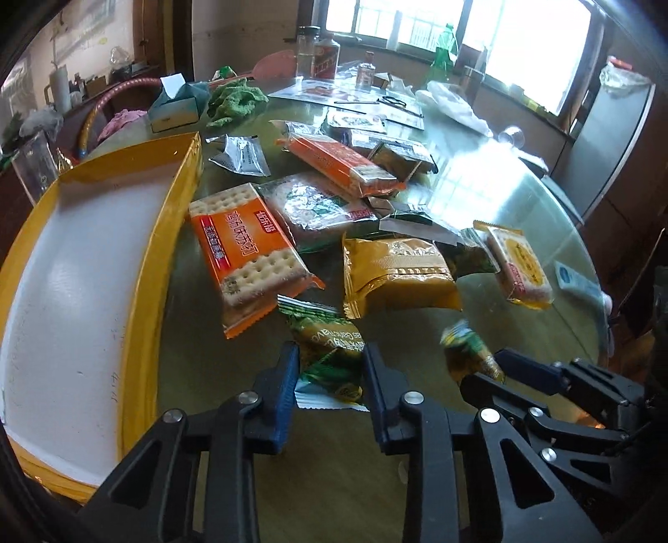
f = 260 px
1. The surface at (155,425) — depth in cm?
5.7 cm
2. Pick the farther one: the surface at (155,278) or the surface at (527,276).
The surface at (527,276)
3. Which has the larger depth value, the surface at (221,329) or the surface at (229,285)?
The surface at (221,329)
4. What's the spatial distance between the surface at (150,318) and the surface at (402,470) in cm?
18.4 cm
